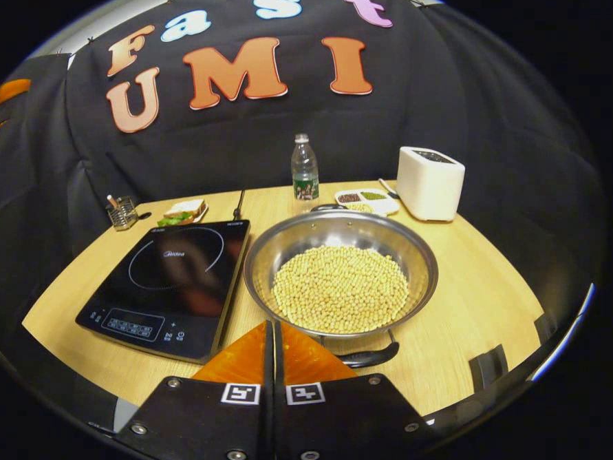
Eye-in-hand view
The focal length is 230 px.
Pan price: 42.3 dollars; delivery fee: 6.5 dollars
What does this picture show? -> A wide-angle view of a wooden table with a black cooktop, a metal pan full of pale beans, a bottle and a white appliance, with gripper fingers at the bottom edge.
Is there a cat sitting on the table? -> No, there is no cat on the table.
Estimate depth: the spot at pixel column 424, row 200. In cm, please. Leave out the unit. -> 47.2
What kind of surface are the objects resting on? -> They are resting on a light wooden tabletop.
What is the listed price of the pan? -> The pan is listed at 42.3 dollars.
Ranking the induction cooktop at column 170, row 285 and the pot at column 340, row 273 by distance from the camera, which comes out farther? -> pot
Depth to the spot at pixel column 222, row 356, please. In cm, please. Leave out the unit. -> 9.1
